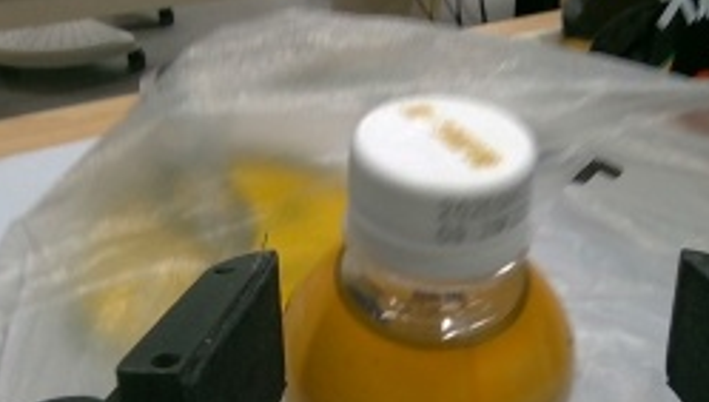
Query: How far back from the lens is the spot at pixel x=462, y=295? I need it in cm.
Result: 8.7 centimeters
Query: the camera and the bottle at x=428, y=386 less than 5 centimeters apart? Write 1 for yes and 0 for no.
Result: 0
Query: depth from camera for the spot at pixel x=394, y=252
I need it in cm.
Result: 8.6 centimeters
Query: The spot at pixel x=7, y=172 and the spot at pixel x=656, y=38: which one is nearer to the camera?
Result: the spot at pixel x=656, y=38
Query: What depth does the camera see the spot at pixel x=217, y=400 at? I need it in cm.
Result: 7.6 centimeters
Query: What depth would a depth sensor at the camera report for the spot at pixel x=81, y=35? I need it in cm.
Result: 176.9 centimeters
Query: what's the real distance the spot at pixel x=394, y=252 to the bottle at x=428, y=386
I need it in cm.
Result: 2.1 centimeters
